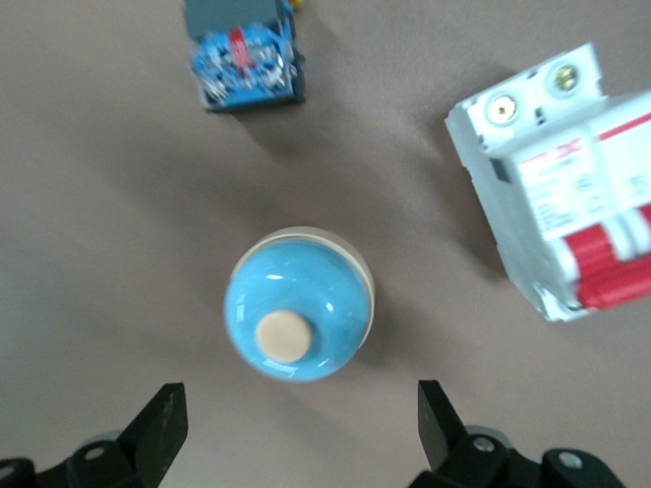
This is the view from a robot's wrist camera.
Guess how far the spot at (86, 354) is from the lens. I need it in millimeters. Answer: 201mm
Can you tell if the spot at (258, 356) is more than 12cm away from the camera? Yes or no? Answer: yes
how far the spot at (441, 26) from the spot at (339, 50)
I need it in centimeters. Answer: 3.9cm
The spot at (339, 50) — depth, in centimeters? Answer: 15.2cm
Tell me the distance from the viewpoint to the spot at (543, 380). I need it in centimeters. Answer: 17.4cm
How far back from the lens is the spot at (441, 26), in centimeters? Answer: 14.6cm
